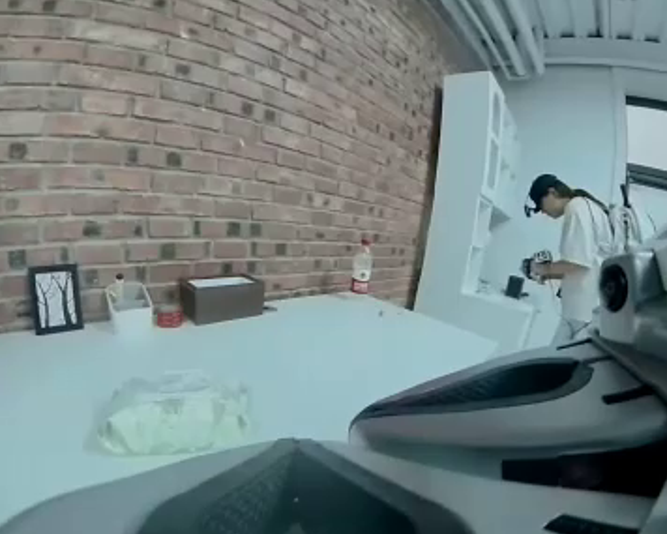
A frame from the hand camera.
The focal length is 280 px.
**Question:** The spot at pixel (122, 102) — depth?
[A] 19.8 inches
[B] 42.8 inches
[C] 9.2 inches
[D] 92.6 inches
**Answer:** A

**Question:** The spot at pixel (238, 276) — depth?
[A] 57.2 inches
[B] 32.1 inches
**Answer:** B

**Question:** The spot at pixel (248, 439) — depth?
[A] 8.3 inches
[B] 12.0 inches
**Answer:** B

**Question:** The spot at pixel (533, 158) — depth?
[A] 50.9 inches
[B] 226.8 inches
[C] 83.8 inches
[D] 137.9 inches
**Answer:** C

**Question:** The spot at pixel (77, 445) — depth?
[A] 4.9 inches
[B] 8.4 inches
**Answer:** B

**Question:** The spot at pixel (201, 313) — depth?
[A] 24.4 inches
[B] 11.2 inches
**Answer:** A

